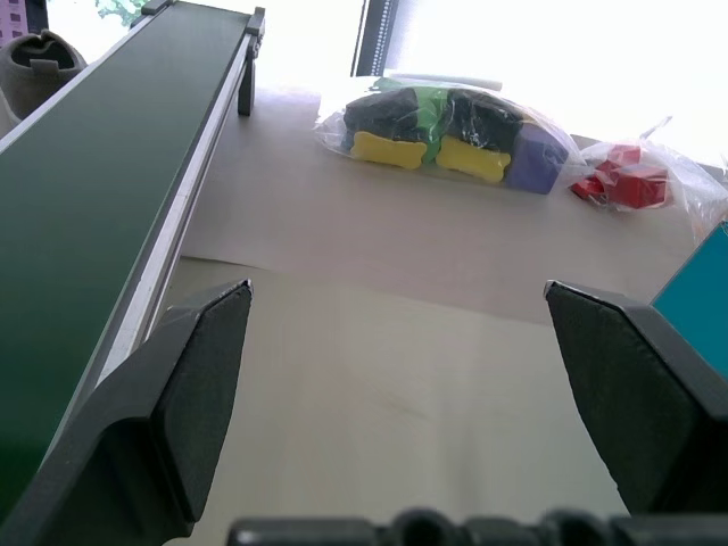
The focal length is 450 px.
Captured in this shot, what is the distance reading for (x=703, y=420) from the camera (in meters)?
0.059

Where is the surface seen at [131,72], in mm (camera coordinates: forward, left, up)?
(290, 152, 132)

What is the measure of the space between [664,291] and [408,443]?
0.614 ft

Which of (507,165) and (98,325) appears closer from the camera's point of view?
(98,325)

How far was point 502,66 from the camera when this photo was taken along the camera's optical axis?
747 millimetres

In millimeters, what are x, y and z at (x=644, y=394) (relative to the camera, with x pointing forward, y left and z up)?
(69, -44, -19)

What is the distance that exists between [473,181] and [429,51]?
42.1 cm

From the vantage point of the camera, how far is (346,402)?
221 mm

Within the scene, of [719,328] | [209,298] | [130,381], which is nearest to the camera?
[130,381]

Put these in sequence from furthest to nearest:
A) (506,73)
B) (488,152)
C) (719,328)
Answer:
(506,73) → (488,152) → (719,328)

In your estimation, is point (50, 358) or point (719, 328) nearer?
point (50, 358)

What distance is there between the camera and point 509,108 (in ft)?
1.338

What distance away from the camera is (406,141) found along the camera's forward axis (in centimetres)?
41.4

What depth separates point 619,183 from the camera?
0.434 meters

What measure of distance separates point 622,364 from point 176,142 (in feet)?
0.739

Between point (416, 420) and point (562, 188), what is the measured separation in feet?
1.060

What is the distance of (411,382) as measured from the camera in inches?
9.38

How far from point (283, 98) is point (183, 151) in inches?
12.77

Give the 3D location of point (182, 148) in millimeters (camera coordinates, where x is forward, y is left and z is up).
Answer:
(227, 92, 64)

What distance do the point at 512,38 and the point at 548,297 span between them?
75.8cm

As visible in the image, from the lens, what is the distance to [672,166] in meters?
0.450

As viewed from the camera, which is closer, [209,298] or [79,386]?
[209,298]

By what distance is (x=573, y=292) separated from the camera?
92mm
